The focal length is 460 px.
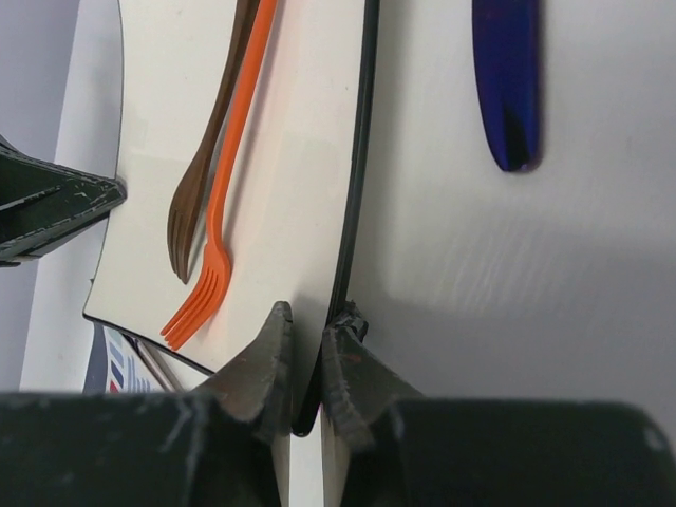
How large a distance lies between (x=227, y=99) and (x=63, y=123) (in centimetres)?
37.3

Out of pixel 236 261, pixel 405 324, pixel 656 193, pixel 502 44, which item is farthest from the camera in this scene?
pixel 236 261

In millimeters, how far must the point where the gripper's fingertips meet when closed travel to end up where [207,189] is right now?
91

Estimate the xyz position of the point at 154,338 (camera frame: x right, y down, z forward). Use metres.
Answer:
(-0.102, 0.047, 0.246)

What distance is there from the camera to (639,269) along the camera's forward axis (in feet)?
0.314

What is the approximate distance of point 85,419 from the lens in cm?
3.1

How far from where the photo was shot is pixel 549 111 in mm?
110

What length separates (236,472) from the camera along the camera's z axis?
3.7 cm

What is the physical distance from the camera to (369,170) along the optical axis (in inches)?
5.88

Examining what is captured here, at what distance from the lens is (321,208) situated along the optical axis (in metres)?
0.158

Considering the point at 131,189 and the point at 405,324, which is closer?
the point at 405,324

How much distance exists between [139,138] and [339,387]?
24.9 cm

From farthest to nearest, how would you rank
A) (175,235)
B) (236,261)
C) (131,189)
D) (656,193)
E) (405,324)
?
(131,189) > (175,235) > (236,261) > (405,324) > (656,193)

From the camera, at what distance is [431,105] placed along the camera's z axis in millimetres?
133

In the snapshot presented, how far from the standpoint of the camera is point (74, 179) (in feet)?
0.862

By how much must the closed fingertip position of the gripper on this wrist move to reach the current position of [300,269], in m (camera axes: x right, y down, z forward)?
(-0.004, -0.012, 0.014)

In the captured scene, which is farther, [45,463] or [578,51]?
[578,51]

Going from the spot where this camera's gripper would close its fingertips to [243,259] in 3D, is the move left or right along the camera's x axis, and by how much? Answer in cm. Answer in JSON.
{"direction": "left", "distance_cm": 3.0}

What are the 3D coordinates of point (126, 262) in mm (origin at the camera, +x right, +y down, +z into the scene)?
(-134, 5, 280)

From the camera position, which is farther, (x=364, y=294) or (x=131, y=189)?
(x=131, y=189)

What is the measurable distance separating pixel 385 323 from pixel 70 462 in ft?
0.385

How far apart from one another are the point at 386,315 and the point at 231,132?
0.103m

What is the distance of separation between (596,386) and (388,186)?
0.077 m

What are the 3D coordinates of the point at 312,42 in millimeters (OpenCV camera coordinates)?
(-10, -77, 165)

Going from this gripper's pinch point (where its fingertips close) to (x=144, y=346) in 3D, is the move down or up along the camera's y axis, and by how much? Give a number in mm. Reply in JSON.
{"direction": "down", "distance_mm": 38}

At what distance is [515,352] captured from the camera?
0.113 meters

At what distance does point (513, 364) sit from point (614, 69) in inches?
2.75
